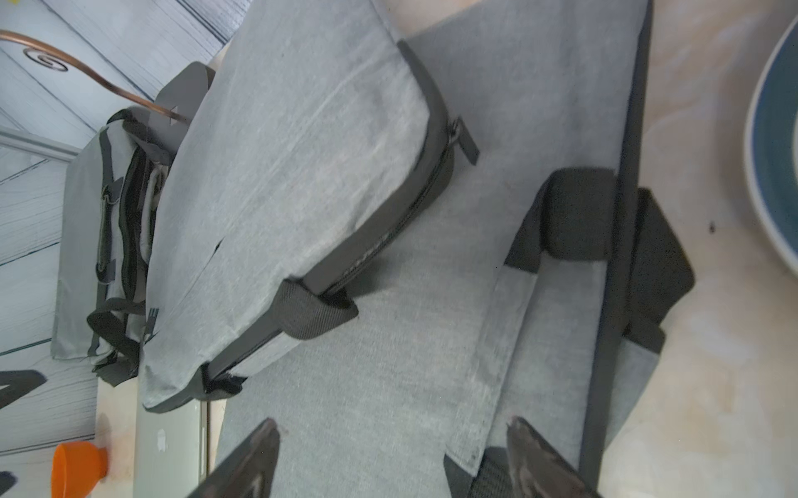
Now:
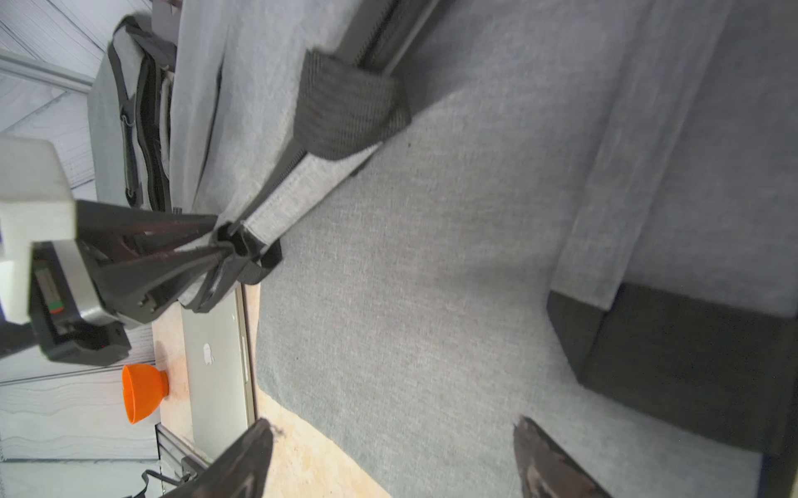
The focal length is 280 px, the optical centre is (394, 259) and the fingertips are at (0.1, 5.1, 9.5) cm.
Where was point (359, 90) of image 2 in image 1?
[320, 312]
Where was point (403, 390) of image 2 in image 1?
out of view
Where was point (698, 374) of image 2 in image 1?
out of view
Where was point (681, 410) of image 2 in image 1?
out of view
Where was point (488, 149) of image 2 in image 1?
[409, 338]
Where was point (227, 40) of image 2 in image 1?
[228, 231]
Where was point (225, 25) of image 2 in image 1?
[230, 219]
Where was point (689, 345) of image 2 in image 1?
out of view
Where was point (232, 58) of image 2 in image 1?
[230, 242]
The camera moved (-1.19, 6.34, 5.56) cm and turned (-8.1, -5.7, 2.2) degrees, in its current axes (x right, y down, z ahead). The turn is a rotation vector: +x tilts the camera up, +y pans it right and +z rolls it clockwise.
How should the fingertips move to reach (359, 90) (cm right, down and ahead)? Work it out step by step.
In image 1: (320, 312)
Lens distortion: small, but non-square pixels can throw off triangulation
Depth by eye ≈ 10.1 cm
Right of the camera ≈ -1.2 cm
Down from the camera ≈ -5.7 cm
From the fingertips = (right, down, depth) - fingertips = (-1.2, -5.7, 10.1) - (0.1, 5.1, 9.5) = (-1.3, -10.8, 0.6) cm
If I closed now, would that point be between the fingertips? no
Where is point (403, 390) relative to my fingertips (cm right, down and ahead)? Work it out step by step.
In image 1: out of view, so can't triangulate
Depth by eye ≈ 15.4 cm
Right of the camera ≈ 0.5 cm
Down from the camera ≈ 6.7 cm
From the fingertips = (right, down, depth) - fingertips = (0.5, 6.7, 15.4) - (0.1, 5.1, 9.5) = (0.4, 1.6, 5.9) cm
If I closed now, would that point be between the fingertips? no
